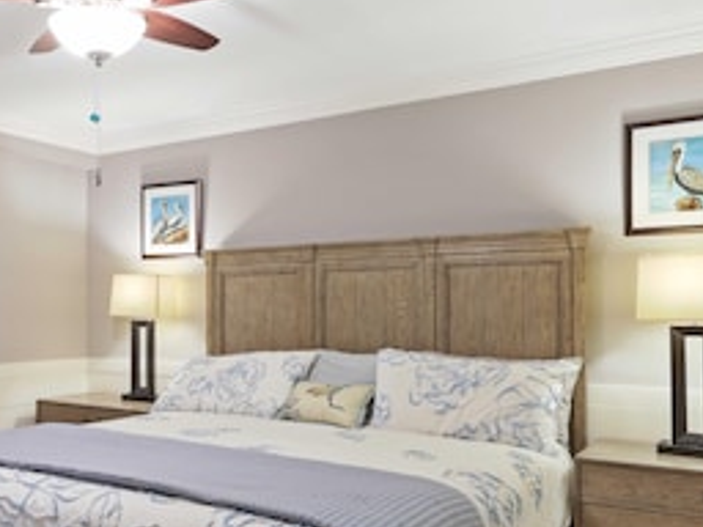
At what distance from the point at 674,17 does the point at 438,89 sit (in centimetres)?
103

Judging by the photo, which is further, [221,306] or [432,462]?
[221,306]

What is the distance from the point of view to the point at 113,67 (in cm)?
365

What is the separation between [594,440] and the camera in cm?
354

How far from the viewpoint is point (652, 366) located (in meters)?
3.51

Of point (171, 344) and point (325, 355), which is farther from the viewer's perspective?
point (171, 344)

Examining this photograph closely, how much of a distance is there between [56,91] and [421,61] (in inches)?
74.1

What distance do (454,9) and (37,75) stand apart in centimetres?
199

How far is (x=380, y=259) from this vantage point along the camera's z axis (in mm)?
4006

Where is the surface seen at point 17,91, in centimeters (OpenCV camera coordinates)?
(-178, -91, 391)

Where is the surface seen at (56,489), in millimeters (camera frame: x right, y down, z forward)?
(-882, 678, 2152)

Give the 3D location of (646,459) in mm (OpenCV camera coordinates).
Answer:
(1065, 742, 3082)

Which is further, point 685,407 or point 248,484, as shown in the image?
point 685,407

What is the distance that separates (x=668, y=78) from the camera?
357 cm

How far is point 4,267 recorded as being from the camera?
4.37 metres

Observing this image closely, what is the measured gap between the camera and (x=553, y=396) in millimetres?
3243

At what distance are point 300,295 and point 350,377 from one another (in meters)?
0.66

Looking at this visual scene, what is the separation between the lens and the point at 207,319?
4464mm

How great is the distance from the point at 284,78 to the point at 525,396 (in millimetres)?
1943

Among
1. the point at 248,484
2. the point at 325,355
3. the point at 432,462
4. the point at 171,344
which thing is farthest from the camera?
the point at 171,344

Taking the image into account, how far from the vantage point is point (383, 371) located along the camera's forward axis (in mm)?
3519

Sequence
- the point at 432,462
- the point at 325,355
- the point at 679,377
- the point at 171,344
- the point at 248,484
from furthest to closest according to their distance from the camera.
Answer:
the point at 171,344
the point at 325,355
the point at 679,377
the point at 432,462
the point at 248,484

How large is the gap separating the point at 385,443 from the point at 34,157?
9.74 ft
